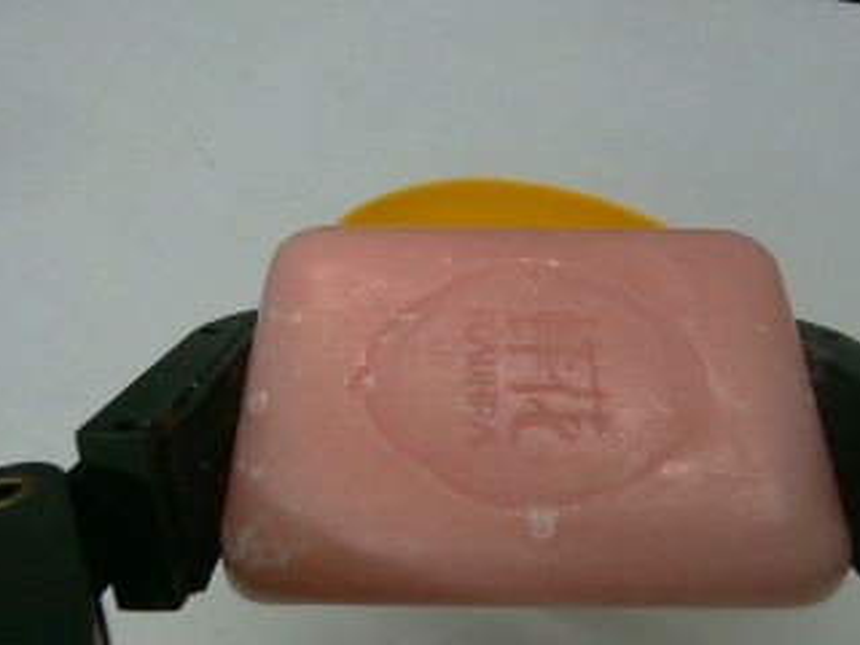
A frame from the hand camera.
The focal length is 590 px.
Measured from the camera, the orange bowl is 16.9 cm away.
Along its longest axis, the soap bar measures 7.4 cm.
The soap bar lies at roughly 7.1 cm from the camera.
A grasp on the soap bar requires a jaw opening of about 4.9 cm.
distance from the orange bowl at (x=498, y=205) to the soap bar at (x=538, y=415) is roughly 10.8 cm
